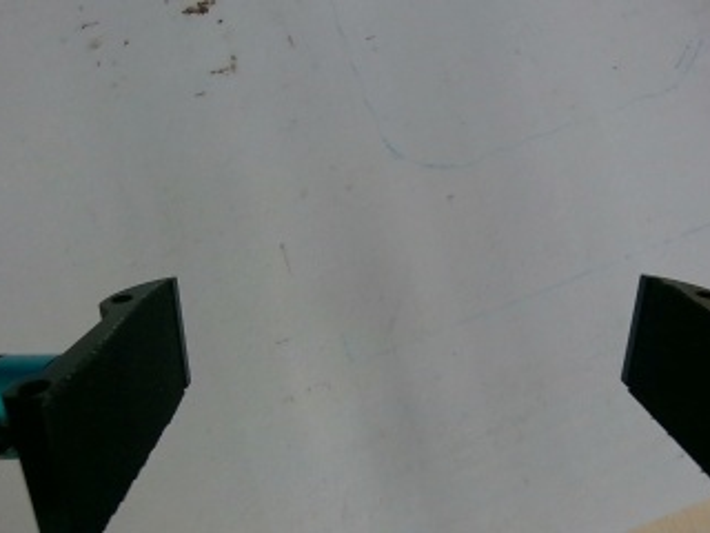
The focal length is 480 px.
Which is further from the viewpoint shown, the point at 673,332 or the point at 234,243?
the point at 234,243

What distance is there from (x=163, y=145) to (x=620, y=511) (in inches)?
11.21

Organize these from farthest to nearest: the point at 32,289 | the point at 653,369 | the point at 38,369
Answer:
the point at 32,289, the point at 653,369, the point at 38,369

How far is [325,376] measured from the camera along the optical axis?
0.756 feet

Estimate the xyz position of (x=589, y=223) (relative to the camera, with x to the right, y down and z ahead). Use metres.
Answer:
(0.116, -0.022, 0.240)

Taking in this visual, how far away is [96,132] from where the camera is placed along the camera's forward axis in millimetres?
231

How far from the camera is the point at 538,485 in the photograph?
0.23 m

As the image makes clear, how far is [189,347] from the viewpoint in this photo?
229 mm

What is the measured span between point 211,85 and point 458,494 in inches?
9.08

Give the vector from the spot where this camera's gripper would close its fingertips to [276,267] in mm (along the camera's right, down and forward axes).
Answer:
(-46, -6, 119)

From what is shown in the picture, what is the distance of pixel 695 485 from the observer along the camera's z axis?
0.777 feet

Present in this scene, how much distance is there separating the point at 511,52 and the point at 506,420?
183mm

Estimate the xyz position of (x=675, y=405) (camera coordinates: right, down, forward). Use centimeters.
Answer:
(5.7, 2.5, 8.6)

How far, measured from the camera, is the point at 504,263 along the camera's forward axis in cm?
23.7

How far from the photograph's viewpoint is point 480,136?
9.40 inches

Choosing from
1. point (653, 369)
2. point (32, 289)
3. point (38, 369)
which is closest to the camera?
point (38, 369)

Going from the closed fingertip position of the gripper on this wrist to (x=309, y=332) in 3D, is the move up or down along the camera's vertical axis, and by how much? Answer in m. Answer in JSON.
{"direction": "down", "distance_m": 0.025}

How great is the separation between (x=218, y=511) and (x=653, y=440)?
0.21 metres

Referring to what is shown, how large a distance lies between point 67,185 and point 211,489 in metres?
0.16

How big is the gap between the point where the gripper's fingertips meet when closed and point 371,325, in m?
0.12

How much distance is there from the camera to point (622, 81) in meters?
0.24

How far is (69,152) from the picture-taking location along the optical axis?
9.05 inches

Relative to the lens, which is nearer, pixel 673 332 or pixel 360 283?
pixel 673 332

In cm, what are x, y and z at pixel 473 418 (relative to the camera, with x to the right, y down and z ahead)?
(5.7, 7.3, 23.3)

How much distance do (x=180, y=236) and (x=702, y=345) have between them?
0.683 feet

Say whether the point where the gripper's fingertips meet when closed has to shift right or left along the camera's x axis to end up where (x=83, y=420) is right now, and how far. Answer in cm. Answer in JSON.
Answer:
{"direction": "left", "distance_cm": 4.6}
